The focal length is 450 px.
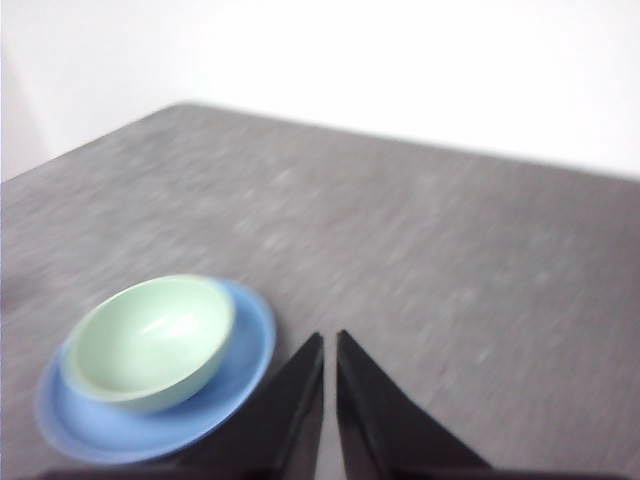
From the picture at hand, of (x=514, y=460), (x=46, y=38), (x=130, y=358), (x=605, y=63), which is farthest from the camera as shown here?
(x=46, y=38)

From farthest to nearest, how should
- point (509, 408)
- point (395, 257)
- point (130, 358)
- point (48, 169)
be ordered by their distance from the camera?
point (48, 169), point (395, 257), point (130, 358), point (509, 408)

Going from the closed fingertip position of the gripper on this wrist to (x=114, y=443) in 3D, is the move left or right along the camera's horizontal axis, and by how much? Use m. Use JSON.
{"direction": "left", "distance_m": 0.171}

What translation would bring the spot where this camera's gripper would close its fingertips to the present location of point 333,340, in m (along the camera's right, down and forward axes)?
(0.004, 0.071, 0.323)

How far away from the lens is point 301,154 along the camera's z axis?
786mm

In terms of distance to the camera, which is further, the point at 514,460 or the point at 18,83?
the point at 18,83

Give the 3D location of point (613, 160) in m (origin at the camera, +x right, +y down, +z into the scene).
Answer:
(0.413, -0.113, 0.656)

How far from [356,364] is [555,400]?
1.159 feet

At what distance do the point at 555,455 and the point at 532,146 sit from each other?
0.495 metres

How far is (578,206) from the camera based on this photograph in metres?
0.609

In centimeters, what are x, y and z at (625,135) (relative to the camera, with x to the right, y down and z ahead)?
(41.4, -14.4, 63.0)

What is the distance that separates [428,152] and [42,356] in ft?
1.998

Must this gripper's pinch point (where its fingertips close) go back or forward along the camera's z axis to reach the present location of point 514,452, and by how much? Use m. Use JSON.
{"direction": "forward", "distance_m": 0.225}

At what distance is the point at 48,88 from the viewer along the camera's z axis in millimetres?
1211

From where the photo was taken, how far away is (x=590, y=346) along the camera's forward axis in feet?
1.390

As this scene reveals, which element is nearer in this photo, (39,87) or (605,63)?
(605,63)

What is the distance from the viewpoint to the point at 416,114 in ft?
2.532

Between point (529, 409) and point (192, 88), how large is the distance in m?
0.900

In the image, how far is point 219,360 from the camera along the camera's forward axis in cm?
38.2

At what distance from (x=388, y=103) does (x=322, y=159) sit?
154mm

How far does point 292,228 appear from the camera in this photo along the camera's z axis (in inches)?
23.89

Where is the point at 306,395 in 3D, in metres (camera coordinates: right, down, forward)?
(-0.004, 0.030, 0.087)

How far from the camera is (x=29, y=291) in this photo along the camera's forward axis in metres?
0.530

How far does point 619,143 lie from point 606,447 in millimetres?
461

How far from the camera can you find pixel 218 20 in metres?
0.864

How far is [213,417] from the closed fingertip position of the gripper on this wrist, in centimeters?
29.9

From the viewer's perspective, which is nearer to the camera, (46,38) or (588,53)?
(588,53)
